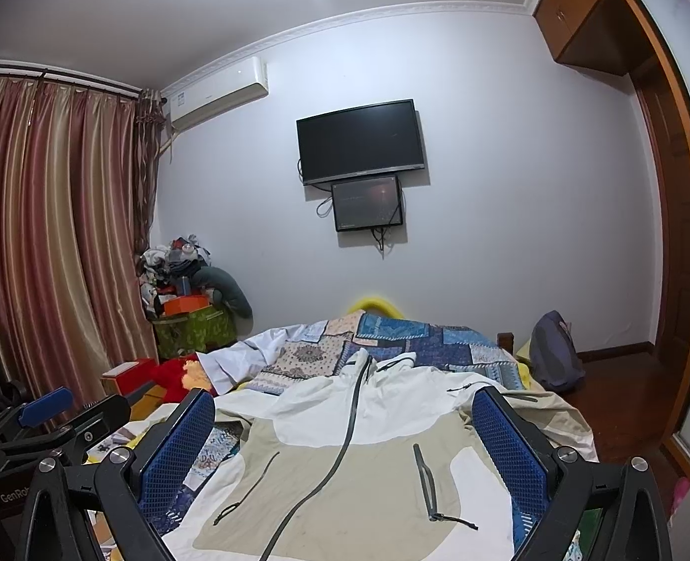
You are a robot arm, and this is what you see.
The depth at the surface at (277, 376) is 0.9 m.
The range from the camera to the surface at (582, 134) is 1.4 m.
The surface at (290, 252) is at a depth of 2.0 m.
